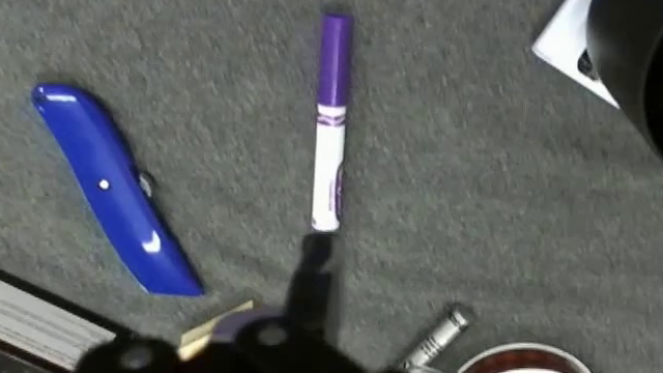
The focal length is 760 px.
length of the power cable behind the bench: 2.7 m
> What is the depth value of the surface at (61,241) in centimetres? Roughly is fine. Just the number.
45
> In this picture, how far from the camera is the surface at (445,333) in centimetres? Roughly is fine. Just the number.
45
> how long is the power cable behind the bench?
2.7 m
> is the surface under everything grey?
yes, it's grey
> How far into the scene is the purple marker located at (332,122), counting from the camera in centimetres? Roughly is fine. Just the number.
39
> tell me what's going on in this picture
a few objects are spread out on a grey fabric-like surface, including a utility knife and a marker. dark gripper parts poke in from the bottom, and other items are cut off around the edges.
> The surface at (589,336) — depth in centimetres? Roughly is fine. Just the number.
45
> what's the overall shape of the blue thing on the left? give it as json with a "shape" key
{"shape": "long and slightly curved"}
